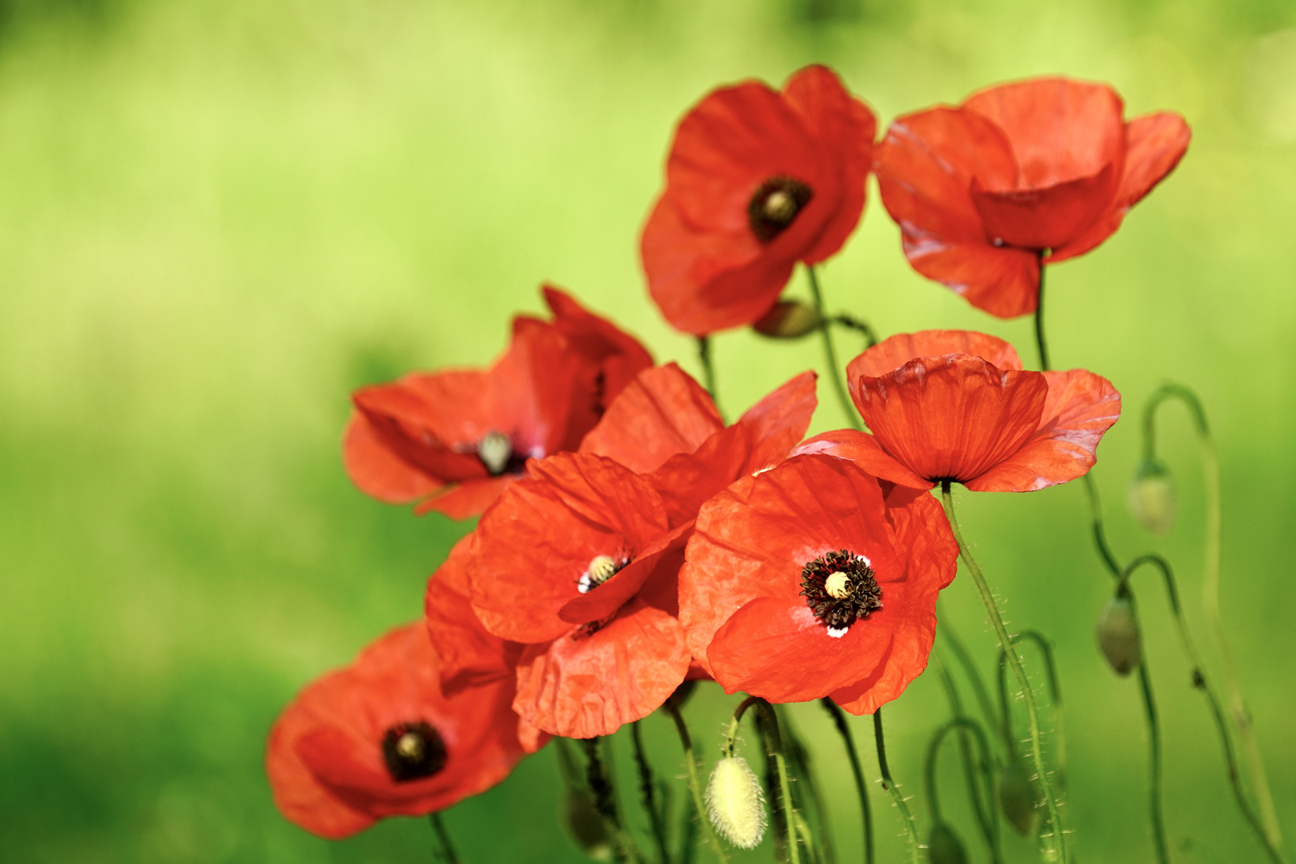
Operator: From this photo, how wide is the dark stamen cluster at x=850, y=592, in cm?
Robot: The dark stamen cluster at x=850, y=592 measures 2.0 centimeters across.
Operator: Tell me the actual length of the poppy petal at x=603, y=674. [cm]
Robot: The object referred to as the poppy petal at x=603, y=674 is roughly 4.2 centimeters long.
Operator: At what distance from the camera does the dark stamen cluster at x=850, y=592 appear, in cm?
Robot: The camera sees the dark stamen cluster at x=850, y=592 at a depth of 41.2 centimeters.
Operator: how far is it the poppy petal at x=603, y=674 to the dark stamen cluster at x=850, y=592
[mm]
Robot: The dark stamen cluster at x=850, y=592 lies at a distance from the poppy petal at x=603, y=674 of about 61 millimeters.
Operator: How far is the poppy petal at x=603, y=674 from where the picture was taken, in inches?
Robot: The poppy petal at x=603, y=674 lies at roughly 16.2 inches from the camera.
